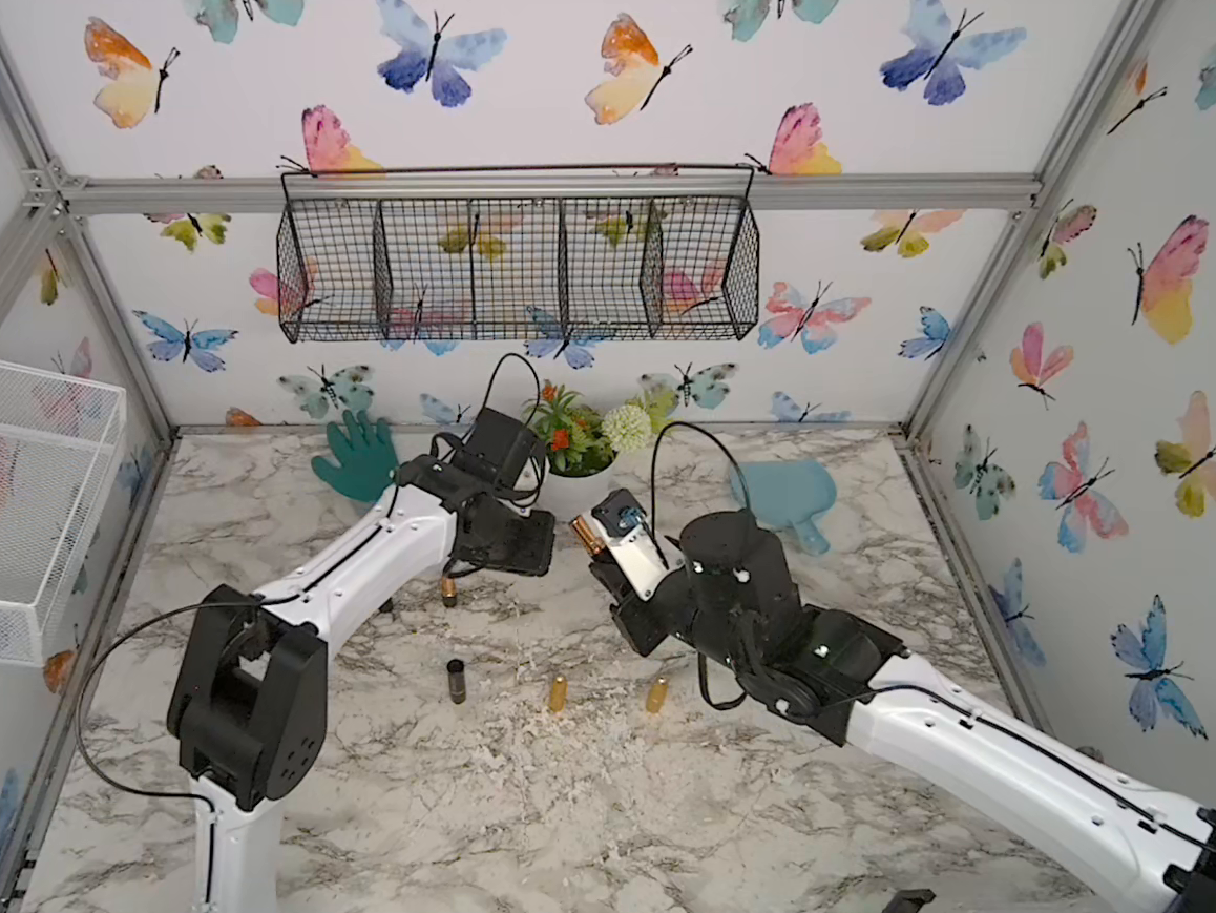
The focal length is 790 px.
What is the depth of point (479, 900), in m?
0.81
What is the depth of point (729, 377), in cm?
121.0
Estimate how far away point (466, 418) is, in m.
1.27
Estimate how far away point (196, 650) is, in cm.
52.5
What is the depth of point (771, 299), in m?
1.10
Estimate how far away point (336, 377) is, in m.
1.21
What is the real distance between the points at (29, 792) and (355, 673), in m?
0.40
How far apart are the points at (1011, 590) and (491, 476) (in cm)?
77.7
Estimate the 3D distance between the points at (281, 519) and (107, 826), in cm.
44.5
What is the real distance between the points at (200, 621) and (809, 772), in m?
0.70
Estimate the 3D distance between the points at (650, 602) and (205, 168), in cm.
74.4
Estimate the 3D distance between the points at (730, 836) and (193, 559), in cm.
76.5
